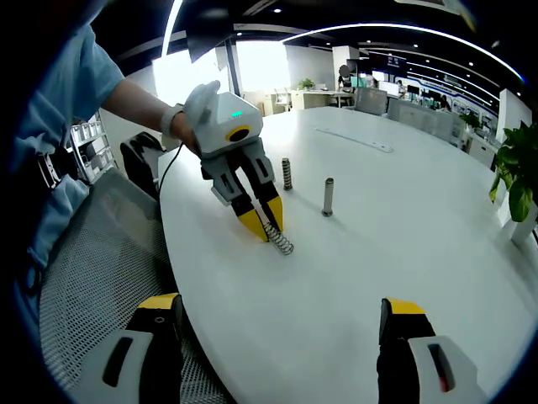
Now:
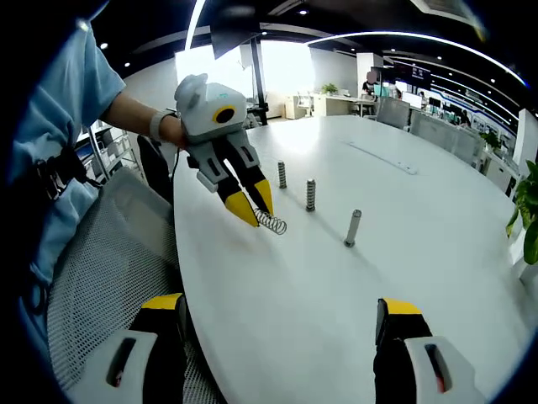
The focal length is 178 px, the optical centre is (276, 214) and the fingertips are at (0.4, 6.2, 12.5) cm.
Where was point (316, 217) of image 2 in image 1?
[294, 195]
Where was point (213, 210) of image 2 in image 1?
[202, 206]
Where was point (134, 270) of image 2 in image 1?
[124, 261]
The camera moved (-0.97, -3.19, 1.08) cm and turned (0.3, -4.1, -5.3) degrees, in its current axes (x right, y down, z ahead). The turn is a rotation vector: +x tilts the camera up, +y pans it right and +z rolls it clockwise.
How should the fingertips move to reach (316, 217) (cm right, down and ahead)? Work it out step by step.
Match in image 1: (294, 195)
Lens distortion: small
Corrected for the turn = (294, 195) rotated by (-0.3, 4.1, 5.3) degrees = (309, 198)
Parallax in y = 198 - 217 = -19 px
Pixels from centre = 198 - 214 = -16 px
Depth = (focal length * move down - pixels from centre * move ahead) / parallax = (178 * (-3.19) - (-16) * 1.08) / (-19) = (-567.82 - (-17.28)) / (-19) = -550.54 / (-19) = 29.0 cm
Right of the camera = (x - centre x) * depth / focal length = (316 - 276) * 29.0 / 178 = 6.5 cm
Down from the camera = (y - centre y) * depth / focal length = (217 - 214) * 29.0 / 178 = 0.5 cm
From the fingertips = (right, down, depth) - fingertips = (6.5, 0.5, 29.0) - (0.4, 6.2, 12.5) = (6.1, -5.7, 16.5) cm
Between the fingers? no
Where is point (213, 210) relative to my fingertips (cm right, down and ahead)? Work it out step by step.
Match in image 1: (202, 206)
Lens distortion: too large to triangulate
Estimated depth ~ 33.1 cm
Right of the camera ~ -12.4 cm
Down from the camera ~ -0.6 cm
From the fingertips = (right, down, depth) - fingertips = (-12.4, -0.6, 33.1) - (0.4, 6.2, 12.5) = (-12.8, -6.8, 20.6) cm
Between the fingers? no
